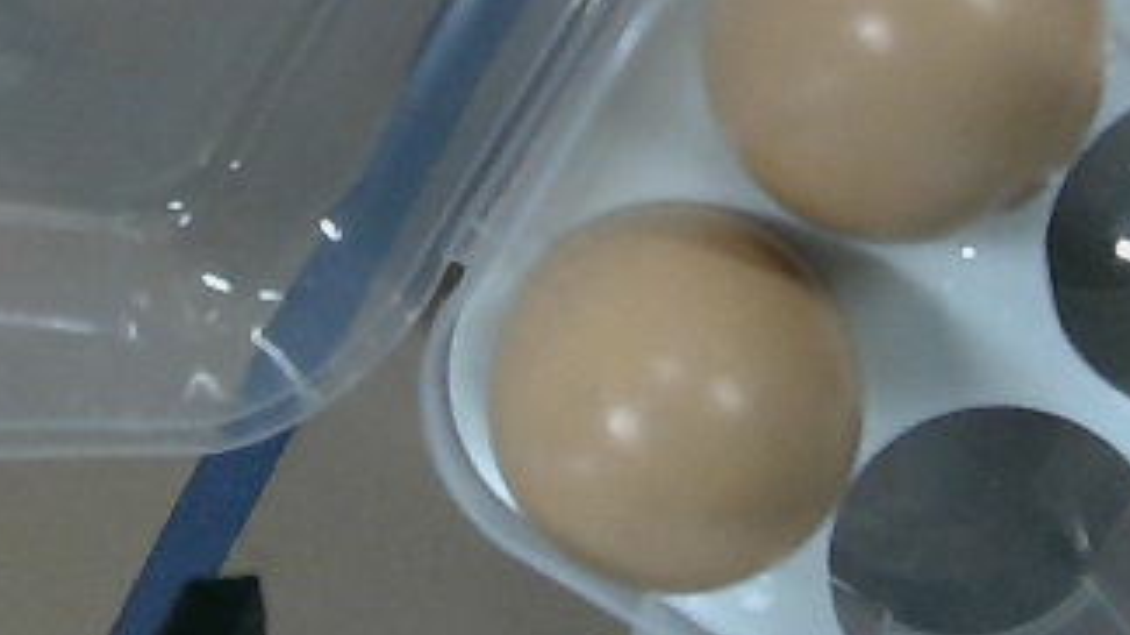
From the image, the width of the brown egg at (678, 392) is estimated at 4.0 centimeters.
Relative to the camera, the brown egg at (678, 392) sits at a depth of 16.6 centimeters.
